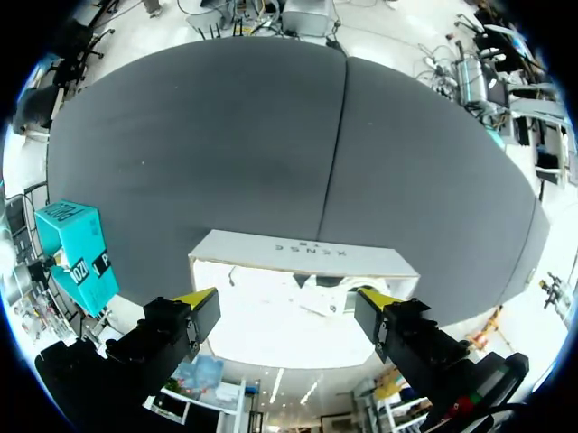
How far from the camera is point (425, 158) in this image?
296 mm

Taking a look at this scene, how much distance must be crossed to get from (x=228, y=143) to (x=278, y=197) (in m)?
0.13

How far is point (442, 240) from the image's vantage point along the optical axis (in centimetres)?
35.3

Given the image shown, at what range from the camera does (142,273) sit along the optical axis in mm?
385

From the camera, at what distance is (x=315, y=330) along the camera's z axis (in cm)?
30.3

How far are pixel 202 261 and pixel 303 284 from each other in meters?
0.16

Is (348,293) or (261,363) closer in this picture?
(348,293)

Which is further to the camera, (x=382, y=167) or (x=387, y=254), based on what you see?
(x=387, y=254)

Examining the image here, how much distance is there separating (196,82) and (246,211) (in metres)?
0.27

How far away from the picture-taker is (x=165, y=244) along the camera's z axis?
354 mm

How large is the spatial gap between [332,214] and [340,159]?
0.10 m

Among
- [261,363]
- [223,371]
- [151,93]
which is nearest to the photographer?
[151,93]

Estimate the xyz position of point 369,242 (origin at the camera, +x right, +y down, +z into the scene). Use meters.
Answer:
(0.158, 0.041, 0.351)

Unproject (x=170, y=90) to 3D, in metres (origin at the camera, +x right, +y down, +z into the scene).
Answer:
(-0.234, -0.257, 0.253)

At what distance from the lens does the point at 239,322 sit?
29.6 cm

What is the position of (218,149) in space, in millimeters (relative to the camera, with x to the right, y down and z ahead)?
(-123, -124, 297)

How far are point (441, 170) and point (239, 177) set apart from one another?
41.1 centimetres

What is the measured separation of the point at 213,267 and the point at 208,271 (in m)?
0.01

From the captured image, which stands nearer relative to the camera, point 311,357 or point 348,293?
point 348,293

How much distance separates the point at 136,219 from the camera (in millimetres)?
337

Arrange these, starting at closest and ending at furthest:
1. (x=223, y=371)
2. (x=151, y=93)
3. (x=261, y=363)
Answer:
(x=151, y=93) → (x=261, y=363) → (x=223, y=371)

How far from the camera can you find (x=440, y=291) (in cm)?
40.7

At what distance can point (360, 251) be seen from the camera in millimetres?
336
